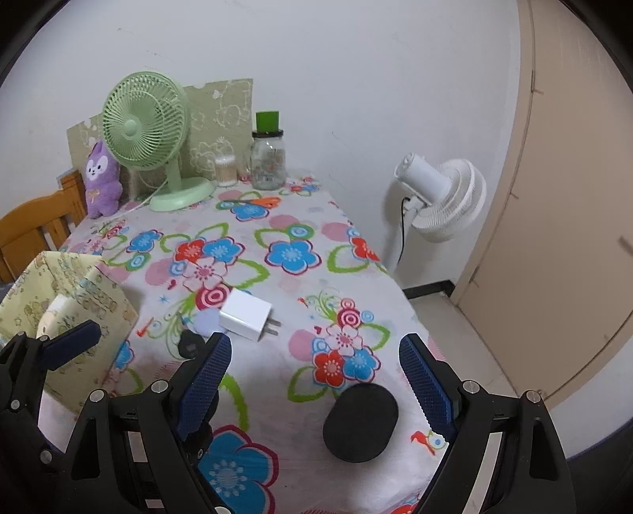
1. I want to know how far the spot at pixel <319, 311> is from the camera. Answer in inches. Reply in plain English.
The spot at pixel <319, 311> appears at a camera distance of 10.9in.
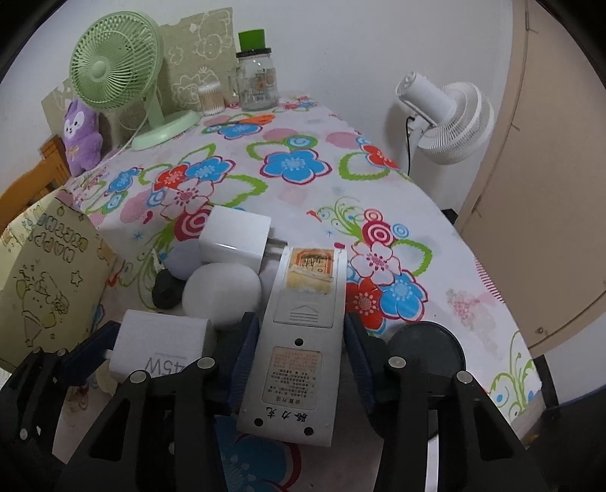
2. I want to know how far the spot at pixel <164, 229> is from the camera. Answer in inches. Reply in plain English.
The spot at pixel <164, 229> appears at a camera distance of 8.0in.
